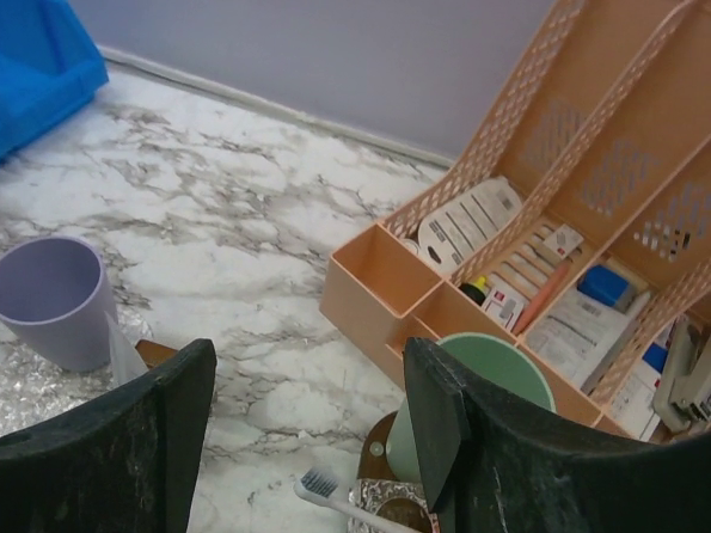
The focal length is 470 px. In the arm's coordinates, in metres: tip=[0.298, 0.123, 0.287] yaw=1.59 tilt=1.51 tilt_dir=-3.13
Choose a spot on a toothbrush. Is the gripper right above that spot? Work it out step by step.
Toothbrush: pixel (317, 486)
Going straight down, the gripper lands at: (277, 516)
Error right in the picture ≈ 0.015 m
Error up in the picture ≈ -0.014 m (measured parallel to the ground, though from here the point appears above the landing spot)
Picture right, in the arm's axes = (cos(yaw), sin(yaw)) = (cos(1.59), sin(1.59)) = (-0.019, 1.000)
Picture up, in the arm's axes = (-sin(yaw), cos(yaw)) = (-1.000, -0.019)
Move = error right × picture right + error up × picture up = 0.015 × (-0.019, 1.000) + (-0.014) × (-1.000, -0.019) = (0.014, 0.015) m
Target = tip + move = (0.298, 0.123) + (0.014, 0.015) = (0.312, 0.138) m
Length of the move = √(0.014² + 0.015²) = 0.021 m
Lined up (within 0.02 m)? 0.021 ≥ 0.02, so no
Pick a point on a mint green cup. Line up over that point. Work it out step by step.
Mint green cup: pixel (486, 355)
Going straight down, the gripper lands at: (277, 516)
Error right in the picture ≈ 0.129 m
Error up in the picture ≈ 0.074 m
Picture right, in the arm's axes = (cos(yaw), sin(yaw)) = (cos(1.59), sin(1.59)) = (-0.019, 1.000)
Picture up, in the arm's axes = (-sin(yaw), cos(yaw)) = (-1.000, -0.019)
Move = error right × picture right + error up × picture up = 0.129 × (-0.019, 1.000) + 0.074 × (-1.000, -0.019) = (-0.076, 0.128) m
Target = tip + move = (0.298, 0.123) + (-0.076, 0.128) = (0.222, 0.251) m
Length of the move = √((-0.076)² + 0.128²) = 0.149 m
Lined up to begin with (within 0.02 m)? 0.149 ≥ 0.02, so no
